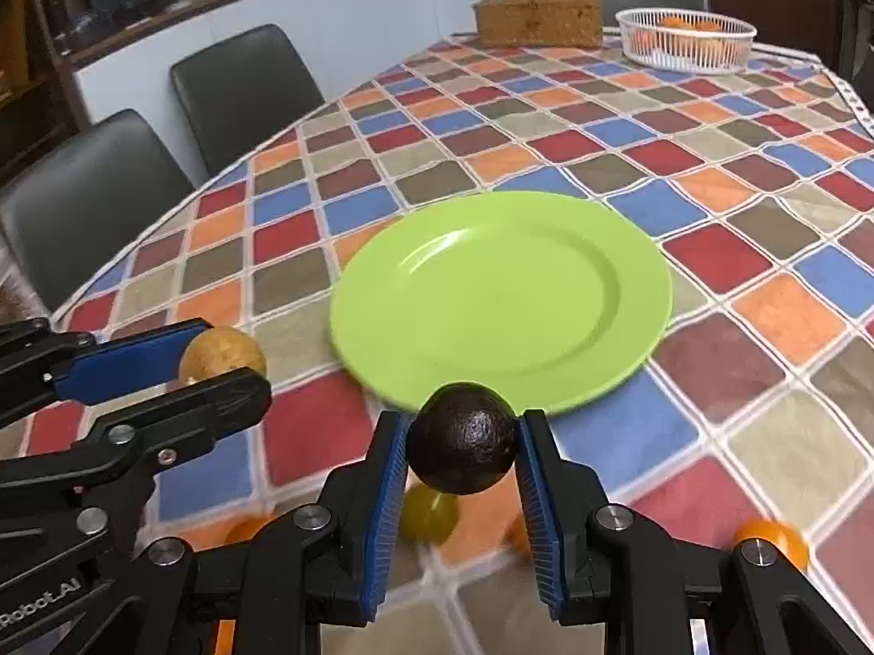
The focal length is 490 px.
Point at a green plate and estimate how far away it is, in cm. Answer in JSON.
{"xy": [540, 298], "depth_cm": 31.6}
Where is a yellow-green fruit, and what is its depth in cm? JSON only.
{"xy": [429, 514], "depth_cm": 19.6}
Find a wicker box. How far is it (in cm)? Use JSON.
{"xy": [535, 20], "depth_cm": 85.5}
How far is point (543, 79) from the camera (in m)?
0.707
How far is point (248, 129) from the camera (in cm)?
104.4
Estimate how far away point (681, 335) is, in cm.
27.9
